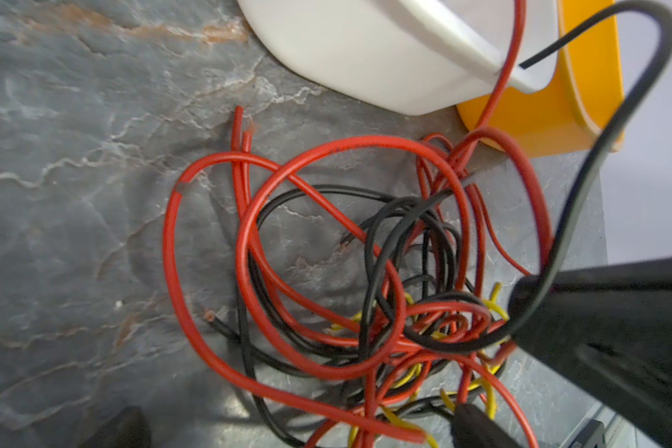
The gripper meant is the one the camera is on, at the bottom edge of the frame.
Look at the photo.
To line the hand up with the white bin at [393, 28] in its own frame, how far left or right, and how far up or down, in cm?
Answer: Right by 3.3 cm, up by 9.7 cm
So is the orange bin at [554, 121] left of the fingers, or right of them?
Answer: Right
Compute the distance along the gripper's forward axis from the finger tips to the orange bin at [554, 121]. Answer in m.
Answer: 0.139 m
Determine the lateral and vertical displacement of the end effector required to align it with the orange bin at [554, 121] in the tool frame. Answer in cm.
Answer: Right by 15.8 cm, up by 6.0 cm
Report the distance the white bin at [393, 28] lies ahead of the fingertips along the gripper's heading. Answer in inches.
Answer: 2.2 in
